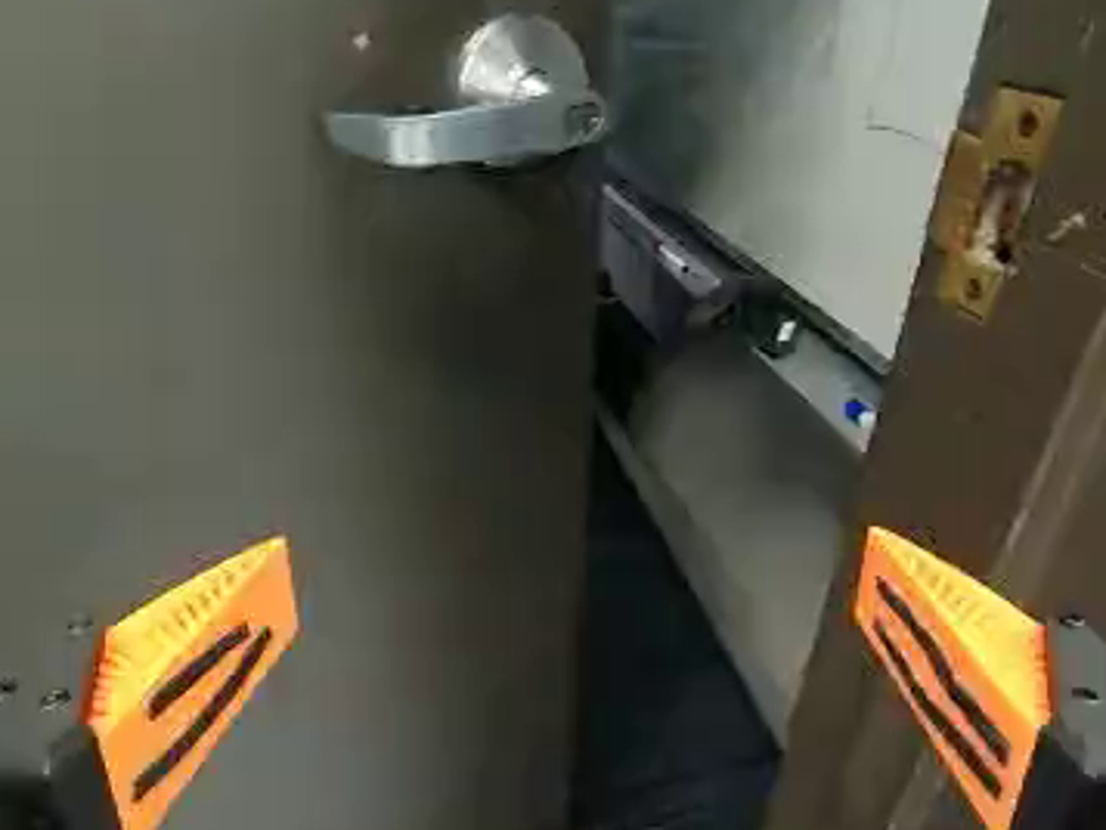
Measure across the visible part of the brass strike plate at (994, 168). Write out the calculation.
Real size: about 6.6 cm
Edge pixels: (952, 305), (1018, 92)
Size in the image = sqrt((1018 - 952)^2 + (305 - 92)^2) = 223 px
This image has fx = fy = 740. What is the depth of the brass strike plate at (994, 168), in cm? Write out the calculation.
Depth = focal length * real size / size in the image = 740 * 6.6 / 223 = 21.9 cm
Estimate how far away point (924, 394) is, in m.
0.258
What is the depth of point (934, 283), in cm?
25.6
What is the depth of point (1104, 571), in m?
0.204
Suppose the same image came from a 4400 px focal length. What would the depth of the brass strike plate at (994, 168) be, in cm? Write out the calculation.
Depth = focal length * real size / size in the image = 4400 * 6.6 / 223 = 130.2 cm
